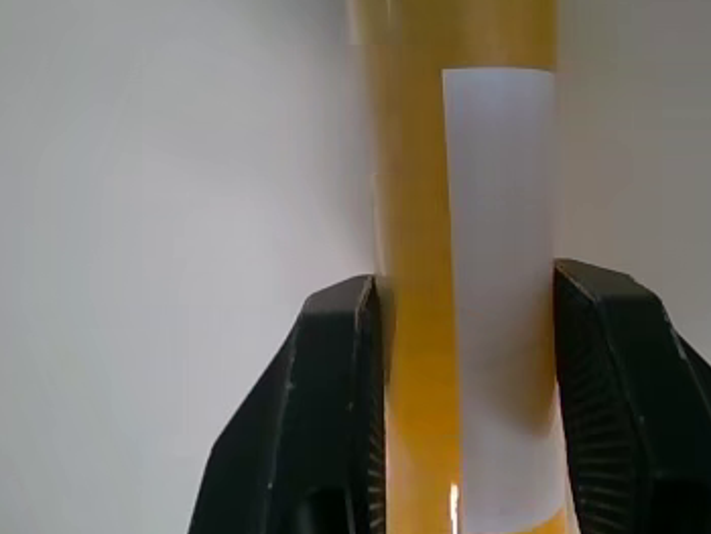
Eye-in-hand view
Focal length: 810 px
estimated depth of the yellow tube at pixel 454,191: 90 mm
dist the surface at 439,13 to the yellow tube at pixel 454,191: 19 mm
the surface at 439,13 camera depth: 87 mm
